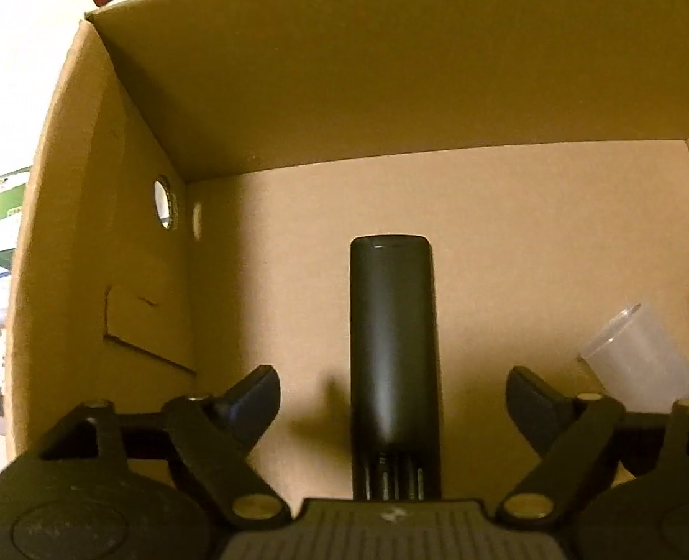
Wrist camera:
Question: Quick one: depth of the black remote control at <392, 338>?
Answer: 20.7 centimeters

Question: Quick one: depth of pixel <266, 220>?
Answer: 23.9 centimeters

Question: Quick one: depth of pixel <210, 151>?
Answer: 22.2 centimeters

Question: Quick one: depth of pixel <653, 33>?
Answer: 15.5 centimeters

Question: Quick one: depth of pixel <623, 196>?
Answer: 23.3 centimeters

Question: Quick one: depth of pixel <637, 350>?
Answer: 18.7 centimeters

